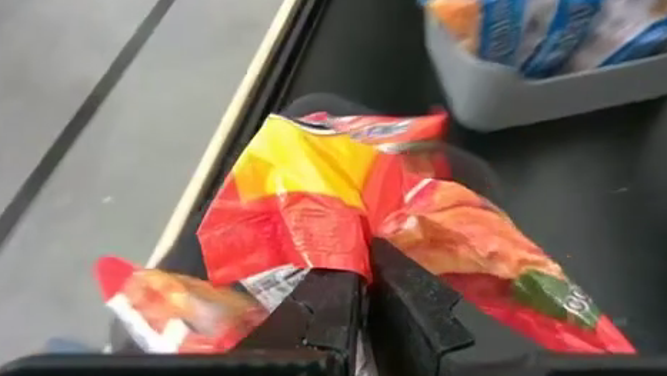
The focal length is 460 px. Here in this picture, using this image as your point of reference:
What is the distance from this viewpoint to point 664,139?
1.119ft

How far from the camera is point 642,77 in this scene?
1.071ft

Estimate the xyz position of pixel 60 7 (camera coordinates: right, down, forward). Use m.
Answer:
(-1.125, -0.742, 1.839)

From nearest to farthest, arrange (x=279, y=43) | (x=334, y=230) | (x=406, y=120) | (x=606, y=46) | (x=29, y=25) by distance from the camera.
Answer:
(x=334, y=230) < (x=406, y=120) < (x=606, y=46) < (x=279, y=43) < (x=29, y=25)

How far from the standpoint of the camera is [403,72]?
0.403m

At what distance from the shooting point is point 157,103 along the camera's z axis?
1.526 m

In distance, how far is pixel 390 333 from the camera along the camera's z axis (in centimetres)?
8.1

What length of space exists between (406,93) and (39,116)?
5.271ft

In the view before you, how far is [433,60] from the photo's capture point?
1.307ft

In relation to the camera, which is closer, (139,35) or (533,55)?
(533,55)

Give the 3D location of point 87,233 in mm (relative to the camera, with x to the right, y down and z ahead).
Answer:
(-715, 133, 1322)

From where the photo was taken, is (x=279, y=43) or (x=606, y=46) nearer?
(x=606, y=46)

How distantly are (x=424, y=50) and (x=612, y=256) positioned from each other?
0.222m

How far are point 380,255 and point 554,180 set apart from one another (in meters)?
0.284

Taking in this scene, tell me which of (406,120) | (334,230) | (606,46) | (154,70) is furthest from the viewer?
(154,70)

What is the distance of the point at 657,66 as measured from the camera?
31.7 cm

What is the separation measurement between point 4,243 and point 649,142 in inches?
62.06

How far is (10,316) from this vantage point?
1228 mm

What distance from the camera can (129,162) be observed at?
1427 mm

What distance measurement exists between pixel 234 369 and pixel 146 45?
1848 millimetres

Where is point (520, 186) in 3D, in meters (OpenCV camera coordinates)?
(0.134, -0.001, 0.337)

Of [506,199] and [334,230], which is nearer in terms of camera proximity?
[334,230]

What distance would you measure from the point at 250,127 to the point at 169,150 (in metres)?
1.145
